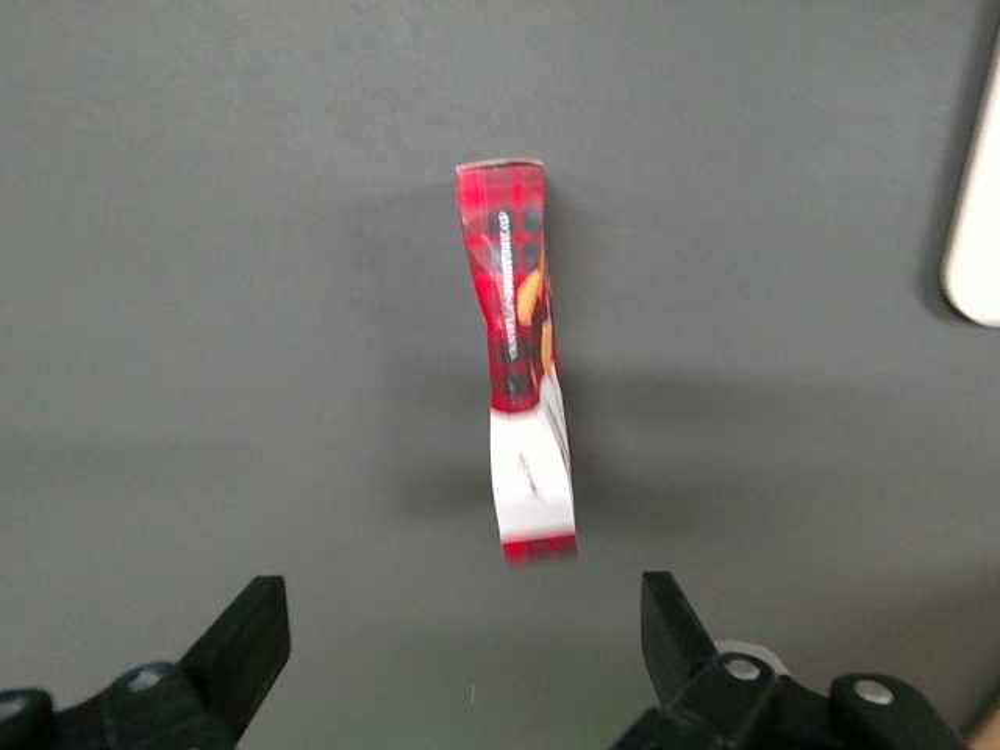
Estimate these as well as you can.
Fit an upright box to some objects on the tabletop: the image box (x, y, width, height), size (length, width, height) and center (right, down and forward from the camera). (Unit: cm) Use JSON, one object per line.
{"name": "red shortbread packet", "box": [456, 159, 121, 403], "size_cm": [21.4, 4.6, 8.7], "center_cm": [1.1, -1.0, 35.8]}

